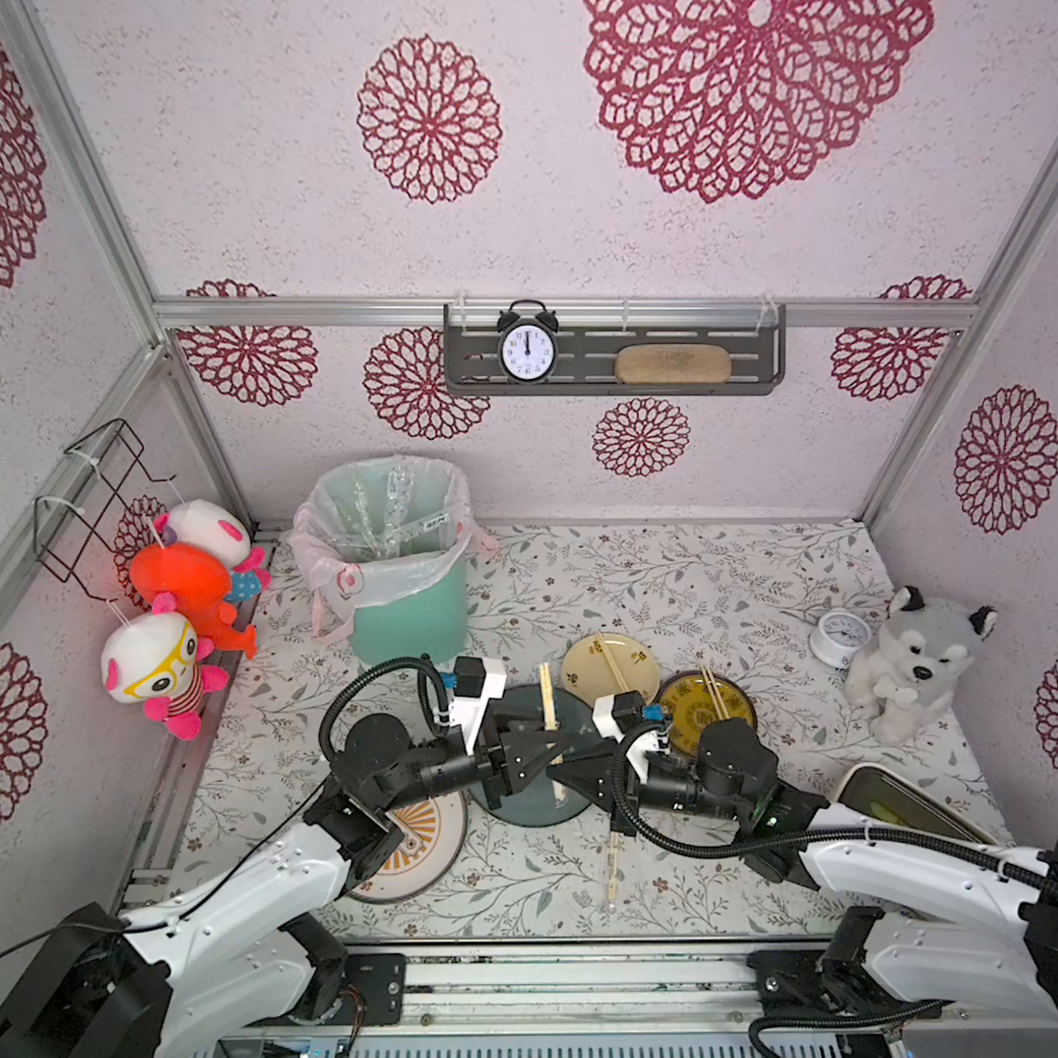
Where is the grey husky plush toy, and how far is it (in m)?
(904, 680), 0.863 m
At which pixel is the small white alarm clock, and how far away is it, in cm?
(840, 633), 103.6 cm
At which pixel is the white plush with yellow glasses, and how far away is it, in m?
(157, 661), 0.802 m
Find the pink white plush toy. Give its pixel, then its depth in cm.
(199, 525), 95.4 cm
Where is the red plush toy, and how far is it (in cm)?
(195, 577), 91.0 cm
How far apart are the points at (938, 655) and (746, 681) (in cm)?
27.1
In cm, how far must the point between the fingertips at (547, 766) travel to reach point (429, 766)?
13.5
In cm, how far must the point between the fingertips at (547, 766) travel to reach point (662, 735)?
13.6
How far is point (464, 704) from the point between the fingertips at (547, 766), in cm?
14.0
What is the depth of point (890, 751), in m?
0.948
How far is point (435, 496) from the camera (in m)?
0.961
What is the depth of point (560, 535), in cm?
123.2
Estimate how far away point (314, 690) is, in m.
1.014
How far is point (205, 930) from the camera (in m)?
0.472
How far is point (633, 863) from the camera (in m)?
0.850
